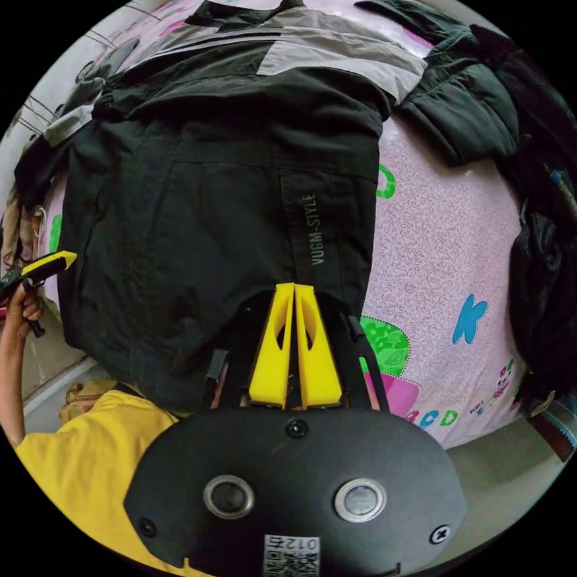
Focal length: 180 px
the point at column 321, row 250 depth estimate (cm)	19.5
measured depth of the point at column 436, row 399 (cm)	26.2
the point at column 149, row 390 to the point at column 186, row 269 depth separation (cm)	4.5
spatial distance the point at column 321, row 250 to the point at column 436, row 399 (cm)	38.7
